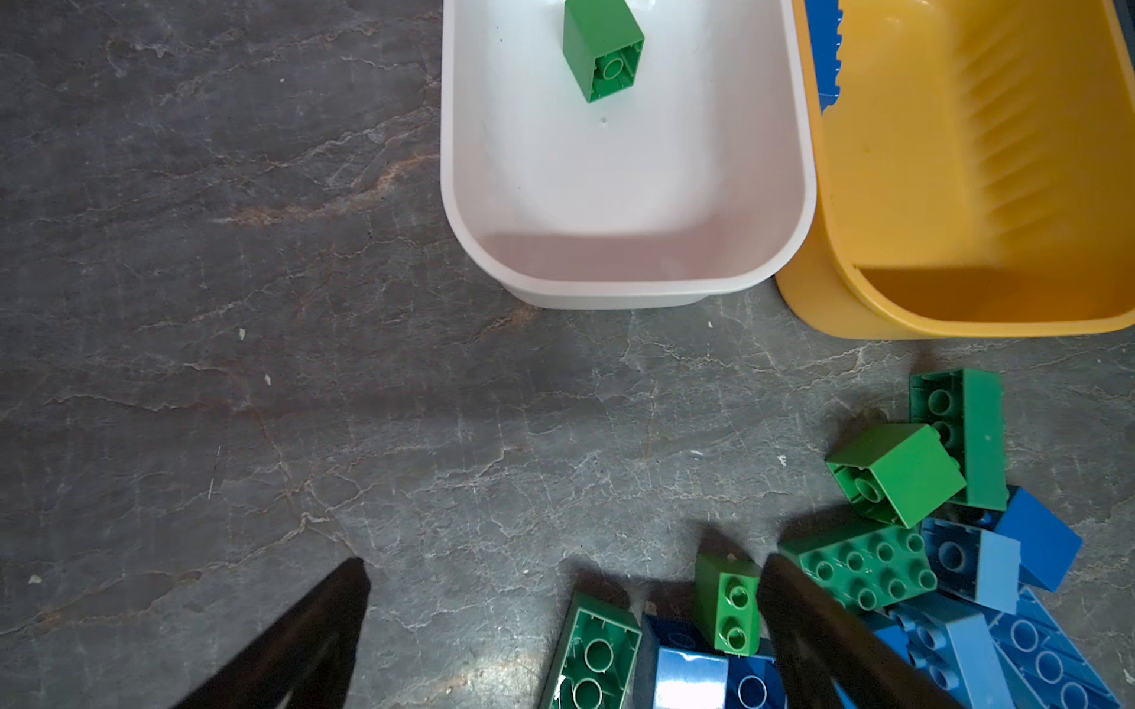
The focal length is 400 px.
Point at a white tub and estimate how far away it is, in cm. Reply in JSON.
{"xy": [640, 198], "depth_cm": 24.0}
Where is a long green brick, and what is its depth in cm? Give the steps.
Position in the image: (596, 651)
Endpoints: (557, 649), (630, 672)
Apparent span = √((630 - 557)² + (672 - 649)²) = 77 px
True span ≈ 3.5 cm
Distance = focal length · true span / apparent span = 400 · 3.5 / 77 = 18.2 cm
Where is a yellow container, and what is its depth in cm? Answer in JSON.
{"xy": [971, 234], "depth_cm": 24.4}
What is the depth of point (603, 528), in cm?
21.3
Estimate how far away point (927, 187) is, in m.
0.249
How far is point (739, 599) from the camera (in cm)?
18.3
